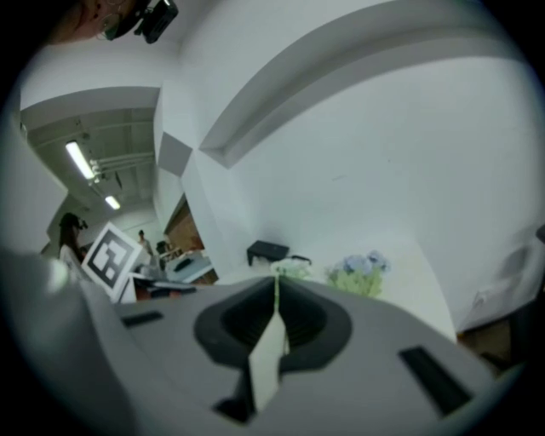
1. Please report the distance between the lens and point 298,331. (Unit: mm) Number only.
74
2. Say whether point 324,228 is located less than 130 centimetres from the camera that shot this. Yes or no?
yes
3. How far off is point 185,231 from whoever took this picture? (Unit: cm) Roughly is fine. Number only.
200
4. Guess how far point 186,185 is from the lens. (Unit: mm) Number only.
842
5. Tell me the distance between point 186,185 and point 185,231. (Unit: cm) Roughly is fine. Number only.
154
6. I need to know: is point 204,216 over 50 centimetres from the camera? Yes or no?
yes
